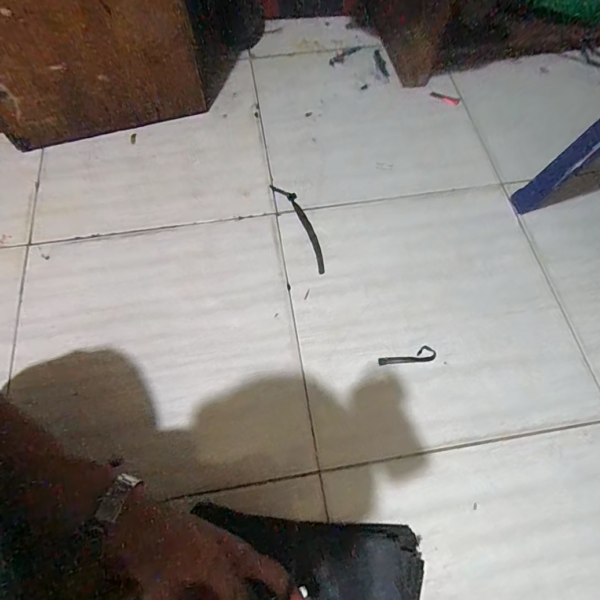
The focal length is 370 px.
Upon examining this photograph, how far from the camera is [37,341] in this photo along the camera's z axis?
528 mm

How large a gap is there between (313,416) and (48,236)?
0.50m

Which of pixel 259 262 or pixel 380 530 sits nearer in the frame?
pixel 380 530

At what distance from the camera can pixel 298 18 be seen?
82.6cm

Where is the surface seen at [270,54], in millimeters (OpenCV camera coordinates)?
(-61, -502, 765)

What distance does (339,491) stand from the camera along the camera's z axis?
0.46 meters

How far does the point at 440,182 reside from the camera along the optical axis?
0.72 m

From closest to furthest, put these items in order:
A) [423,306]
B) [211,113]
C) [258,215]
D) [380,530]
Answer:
[380,530] → [423,306] → [258,215] → [211,113]

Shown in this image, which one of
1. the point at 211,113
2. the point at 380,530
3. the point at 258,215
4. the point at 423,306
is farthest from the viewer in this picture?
the point at 211,113

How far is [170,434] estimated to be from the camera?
487 mm

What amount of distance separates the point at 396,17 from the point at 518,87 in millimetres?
291

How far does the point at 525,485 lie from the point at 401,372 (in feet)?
0.66

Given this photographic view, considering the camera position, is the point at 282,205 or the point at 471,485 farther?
the point at 282,205

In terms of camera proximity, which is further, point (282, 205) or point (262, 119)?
point (262, 119)

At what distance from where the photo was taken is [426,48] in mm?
738

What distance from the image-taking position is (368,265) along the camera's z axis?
0.59 meters

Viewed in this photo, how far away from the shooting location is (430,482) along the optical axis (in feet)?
1.53

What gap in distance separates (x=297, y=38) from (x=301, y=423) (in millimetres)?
770

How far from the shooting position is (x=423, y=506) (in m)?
0.46

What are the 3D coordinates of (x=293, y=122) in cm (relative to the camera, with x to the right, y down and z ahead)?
(-1.3, -34.6, 72.9)

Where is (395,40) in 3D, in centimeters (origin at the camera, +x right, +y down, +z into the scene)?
(19.4, -52.5, 75.9)

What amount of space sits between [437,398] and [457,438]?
5.4 cm

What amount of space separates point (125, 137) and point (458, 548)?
814mm
